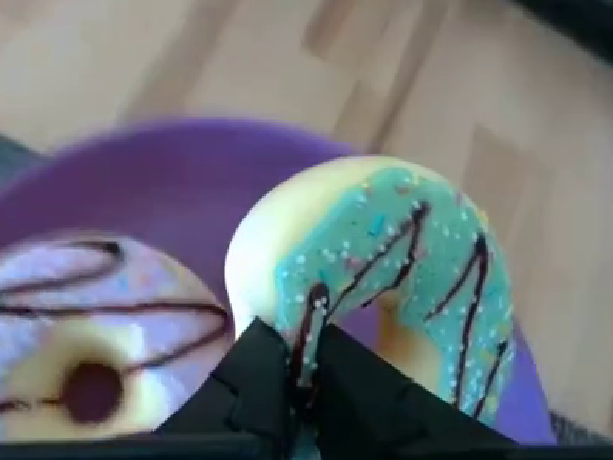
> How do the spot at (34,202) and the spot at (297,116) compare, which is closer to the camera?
spot at (34,202)
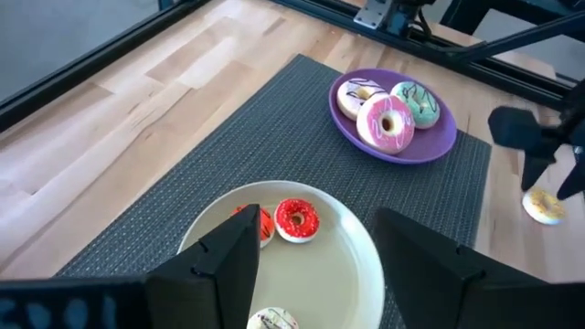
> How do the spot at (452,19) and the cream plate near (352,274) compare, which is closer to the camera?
cream plate near (352,274)
